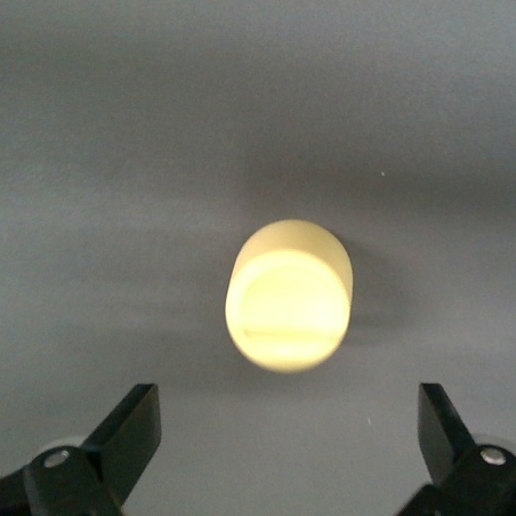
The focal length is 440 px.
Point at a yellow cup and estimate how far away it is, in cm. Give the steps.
Location: (289, 293)
Opposite edges: (229, 284), (349, 308)
Apparent size = √((349 − 229)² + (308 − 284)²) = 122 px
Physical size ≈ 5.6 cm
Depth = focal length × physical size / apparent size = 440 × 5.6 / 122 = 20.2 cm
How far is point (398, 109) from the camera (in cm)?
27.7
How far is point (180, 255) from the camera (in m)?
0.286
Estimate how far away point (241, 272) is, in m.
0.208
